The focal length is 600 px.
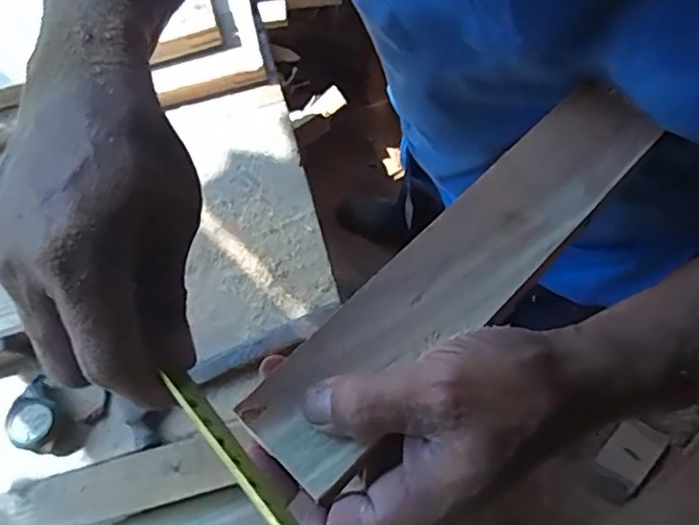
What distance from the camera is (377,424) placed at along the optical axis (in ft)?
0.723

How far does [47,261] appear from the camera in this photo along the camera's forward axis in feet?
0.655

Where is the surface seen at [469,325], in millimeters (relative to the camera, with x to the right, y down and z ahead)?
(52, 27, 260)

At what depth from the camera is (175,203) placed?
232mm

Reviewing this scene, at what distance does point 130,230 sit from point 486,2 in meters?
0.184

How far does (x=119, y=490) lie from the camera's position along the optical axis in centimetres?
57.8

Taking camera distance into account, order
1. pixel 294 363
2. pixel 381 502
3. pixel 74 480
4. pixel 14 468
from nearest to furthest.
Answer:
pixel 381 502, pixel 294 363, pixel 74 480, pixel 14 468

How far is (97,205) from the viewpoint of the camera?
20.6 centimetres

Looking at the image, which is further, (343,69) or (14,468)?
(343,69)

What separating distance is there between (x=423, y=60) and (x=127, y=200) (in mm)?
197

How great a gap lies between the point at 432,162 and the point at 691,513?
42.61 inches

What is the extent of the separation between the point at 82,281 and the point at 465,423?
0.139 metres

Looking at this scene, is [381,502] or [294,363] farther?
[294,363]

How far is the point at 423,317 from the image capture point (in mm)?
262

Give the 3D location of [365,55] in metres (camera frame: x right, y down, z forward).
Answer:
(0.041, -0.513, 1.497)

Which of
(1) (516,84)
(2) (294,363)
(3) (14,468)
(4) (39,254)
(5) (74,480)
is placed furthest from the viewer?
(3) (14,468)

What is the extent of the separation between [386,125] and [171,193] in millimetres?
1340

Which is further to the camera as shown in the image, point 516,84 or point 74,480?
point 74,480

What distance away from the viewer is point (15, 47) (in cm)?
129.2

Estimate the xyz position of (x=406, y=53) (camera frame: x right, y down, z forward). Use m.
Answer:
(0.033, -0.120, 0.346)

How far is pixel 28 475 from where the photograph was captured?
70.3cm

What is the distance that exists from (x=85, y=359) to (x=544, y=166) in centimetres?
22.4

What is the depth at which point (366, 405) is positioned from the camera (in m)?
0.218
